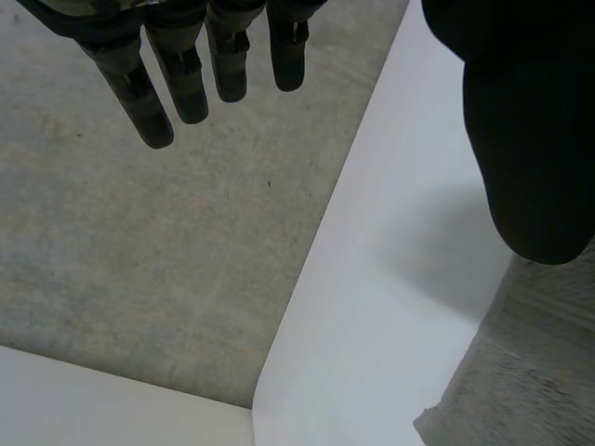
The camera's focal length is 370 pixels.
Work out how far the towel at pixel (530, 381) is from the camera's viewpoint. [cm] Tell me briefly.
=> Around 16.1 cm.
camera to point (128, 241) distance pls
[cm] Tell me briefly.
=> Roughly 54.0 cm from the viewpoint.
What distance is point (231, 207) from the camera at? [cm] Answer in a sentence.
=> It's about 56.1 cm away.
